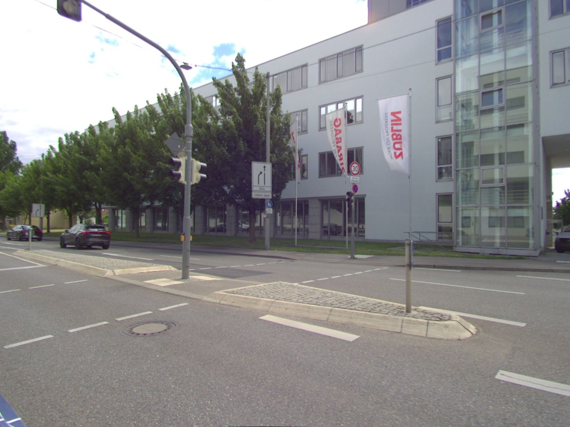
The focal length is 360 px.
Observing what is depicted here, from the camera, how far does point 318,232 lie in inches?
1117

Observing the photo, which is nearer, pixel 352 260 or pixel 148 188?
pixel 352 260

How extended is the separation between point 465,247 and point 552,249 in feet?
15.2

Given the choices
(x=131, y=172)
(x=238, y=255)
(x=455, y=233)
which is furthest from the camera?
(x=131, y=172)

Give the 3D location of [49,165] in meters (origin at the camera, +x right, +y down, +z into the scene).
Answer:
(-27.59, -5.43, 40.26)

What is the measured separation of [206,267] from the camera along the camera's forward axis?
37.6 ft

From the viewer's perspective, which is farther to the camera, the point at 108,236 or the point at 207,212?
the point at 207,212

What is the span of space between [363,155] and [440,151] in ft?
16.4

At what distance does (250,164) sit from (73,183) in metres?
26.4

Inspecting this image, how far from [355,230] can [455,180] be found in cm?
1063

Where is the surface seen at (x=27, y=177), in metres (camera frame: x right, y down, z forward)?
(-36.97, -5.05, 49.09)

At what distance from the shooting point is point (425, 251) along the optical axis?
1706 cm

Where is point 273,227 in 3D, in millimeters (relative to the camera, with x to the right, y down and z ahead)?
(-1049, 1190, 31394)

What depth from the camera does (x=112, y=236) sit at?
19910 mm

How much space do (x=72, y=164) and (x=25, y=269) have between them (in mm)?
29814

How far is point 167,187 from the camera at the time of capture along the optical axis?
2652 cm

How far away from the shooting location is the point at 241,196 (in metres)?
21.3

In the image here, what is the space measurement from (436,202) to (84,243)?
21.3 metres

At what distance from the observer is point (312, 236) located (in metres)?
28.5

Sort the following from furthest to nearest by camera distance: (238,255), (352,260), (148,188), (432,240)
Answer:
(148,188), (432,240), (238,255), (352,260)

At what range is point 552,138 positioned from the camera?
21221 mm

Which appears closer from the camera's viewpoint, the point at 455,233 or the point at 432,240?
the point at 432,240

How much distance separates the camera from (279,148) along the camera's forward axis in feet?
78.1
